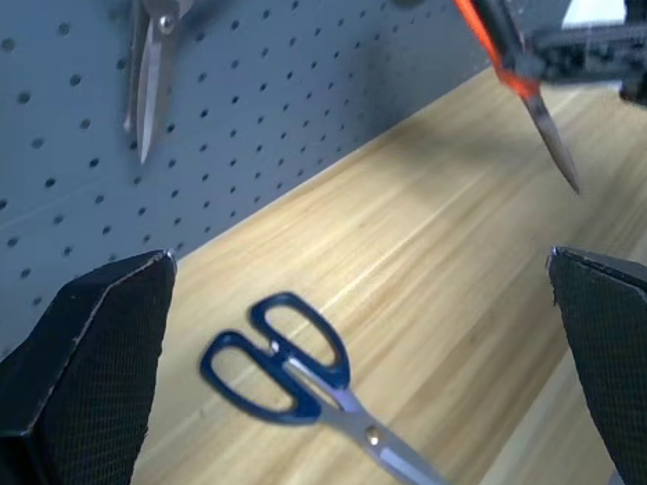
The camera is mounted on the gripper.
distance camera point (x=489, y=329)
approximately 0.355 meters
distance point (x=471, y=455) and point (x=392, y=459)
approximately 0.045 meters
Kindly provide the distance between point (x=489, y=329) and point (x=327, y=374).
approximately 0.113 meters
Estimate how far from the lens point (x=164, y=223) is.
approximately 0.337 meters
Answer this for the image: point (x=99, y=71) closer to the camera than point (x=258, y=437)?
yes
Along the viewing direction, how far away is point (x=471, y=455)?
approximately 0.296 meters
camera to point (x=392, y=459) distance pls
approximately 0.285 meters
